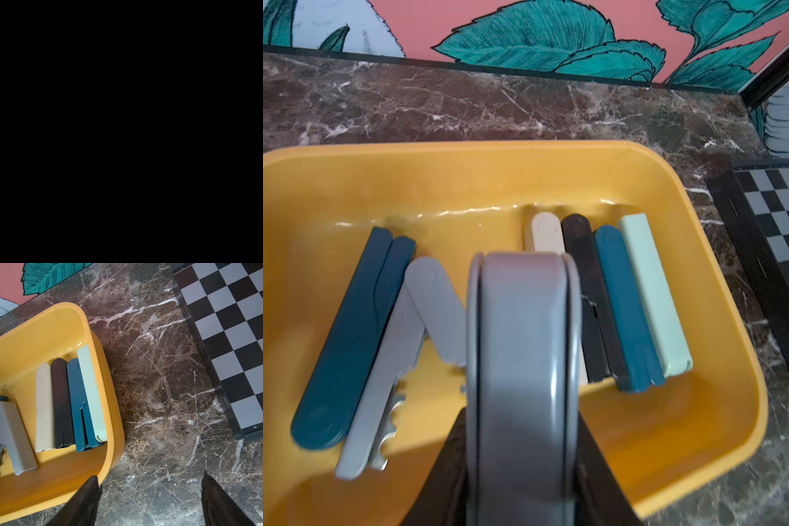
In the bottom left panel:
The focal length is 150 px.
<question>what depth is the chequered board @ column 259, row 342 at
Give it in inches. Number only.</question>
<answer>6.3</answer>
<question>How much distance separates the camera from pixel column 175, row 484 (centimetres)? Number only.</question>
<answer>19.7</answer>
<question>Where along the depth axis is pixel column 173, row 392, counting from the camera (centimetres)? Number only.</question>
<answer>22.2</answer>
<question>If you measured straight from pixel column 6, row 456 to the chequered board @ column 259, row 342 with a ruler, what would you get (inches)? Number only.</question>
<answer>17.7</answer>
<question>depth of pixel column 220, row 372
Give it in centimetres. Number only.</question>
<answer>16.9</answer>
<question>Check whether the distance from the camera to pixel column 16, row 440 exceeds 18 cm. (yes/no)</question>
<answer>yes</answer>
